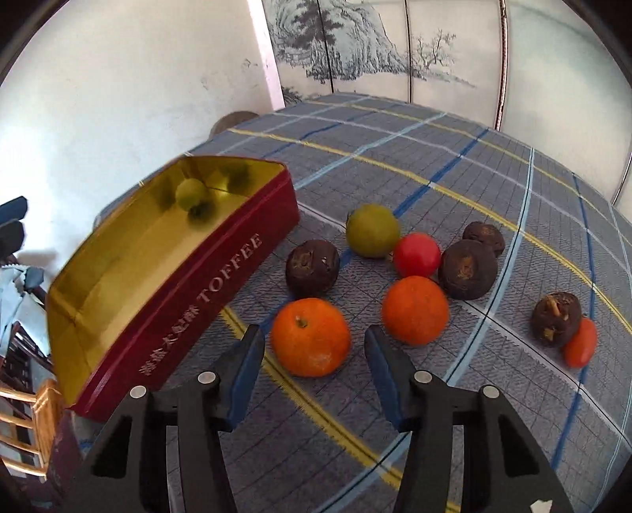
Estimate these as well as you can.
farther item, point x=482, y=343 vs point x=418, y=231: Point x=418, y=231.
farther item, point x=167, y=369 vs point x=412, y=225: Point x=412, y=225.
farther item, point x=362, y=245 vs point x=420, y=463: Point x=362, y=245.
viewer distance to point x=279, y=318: 12 cm.
